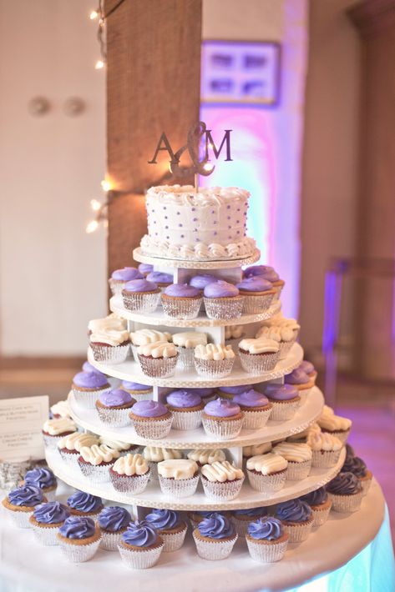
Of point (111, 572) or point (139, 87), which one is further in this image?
point (139, 87)

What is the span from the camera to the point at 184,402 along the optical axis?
269 cm

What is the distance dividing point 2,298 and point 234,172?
2030mm

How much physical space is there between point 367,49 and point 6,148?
104 inches

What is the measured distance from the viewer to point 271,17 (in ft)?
17.5

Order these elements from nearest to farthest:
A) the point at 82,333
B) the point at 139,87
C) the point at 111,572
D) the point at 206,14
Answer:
the point at 111,572
the point at 139,87
the point at 206,14
the point at 82,333

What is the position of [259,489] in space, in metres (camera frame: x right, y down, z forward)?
(0.20, 0.63, 2.68)

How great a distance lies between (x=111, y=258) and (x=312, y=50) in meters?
2.66

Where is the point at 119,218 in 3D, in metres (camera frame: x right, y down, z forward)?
(-0.36, -0.36, 3.78)

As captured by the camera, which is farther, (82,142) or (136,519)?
(82,142)

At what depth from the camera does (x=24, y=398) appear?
325 cm

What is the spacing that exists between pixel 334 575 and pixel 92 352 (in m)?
1.09

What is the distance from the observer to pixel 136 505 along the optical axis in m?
2.66

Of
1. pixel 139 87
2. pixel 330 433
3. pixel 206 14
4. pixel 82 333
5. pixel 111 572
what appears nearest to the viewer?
pixel 111 572

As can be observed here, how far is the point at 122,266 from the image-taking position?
149 inches

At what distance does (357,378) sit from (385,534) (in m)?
3.04

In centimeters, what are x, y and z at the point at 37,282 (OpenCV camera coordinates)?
(-121, -10, 618)

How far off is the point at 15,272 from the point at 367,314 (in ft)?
8.53

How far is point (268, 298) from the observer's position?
2834mm

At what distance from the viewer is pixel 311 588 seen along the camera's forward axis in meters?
2.56

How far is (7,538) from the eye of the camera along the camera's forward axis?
8.73 ft

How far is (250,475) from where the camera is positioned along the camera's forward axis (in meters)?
2.68
